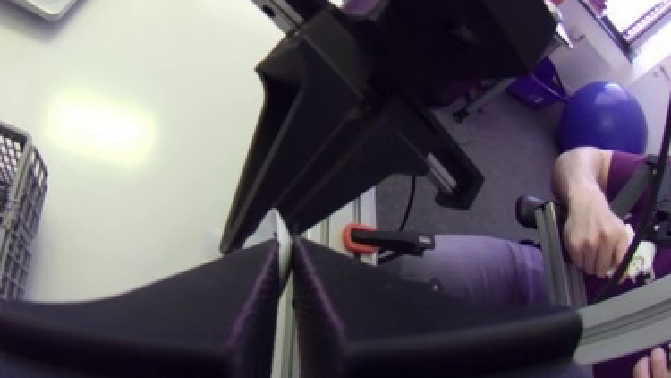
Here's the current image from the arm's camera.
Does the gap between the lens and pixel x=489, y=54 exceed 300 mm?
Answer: No
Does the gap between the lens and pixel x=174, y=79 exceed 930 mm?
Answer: No
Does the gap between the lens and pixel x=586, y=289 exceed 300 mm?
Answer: Yes
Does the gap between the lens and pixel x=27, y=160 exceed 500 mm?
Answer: No
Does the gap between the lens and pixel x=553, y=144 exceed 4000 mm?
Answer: No
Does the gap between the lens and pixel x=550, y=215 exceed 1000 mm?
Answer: No
